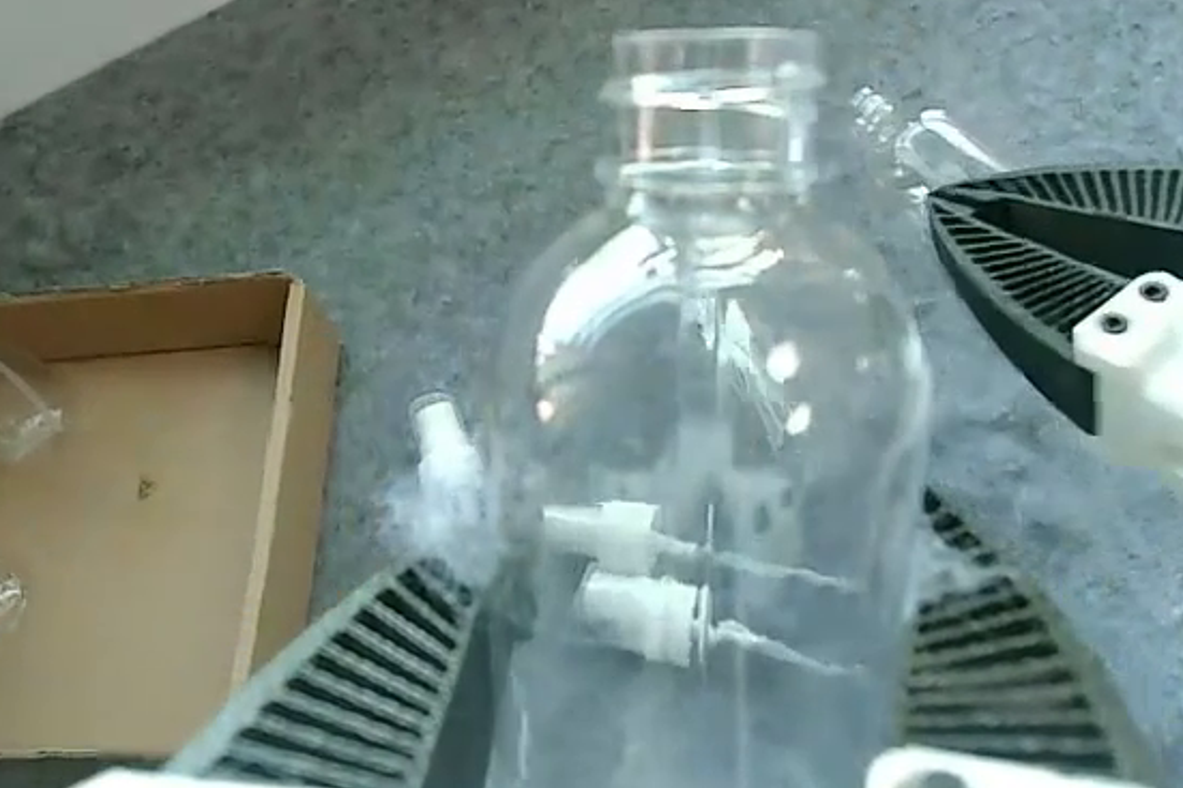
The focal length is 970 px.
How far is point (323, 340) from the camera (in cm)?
34.3
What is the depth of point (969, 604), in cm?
10.5
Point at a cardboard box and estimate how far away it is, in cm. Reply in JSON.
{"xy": [159, 529], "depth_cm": 34.1}
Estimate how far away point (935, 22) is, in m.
0.404
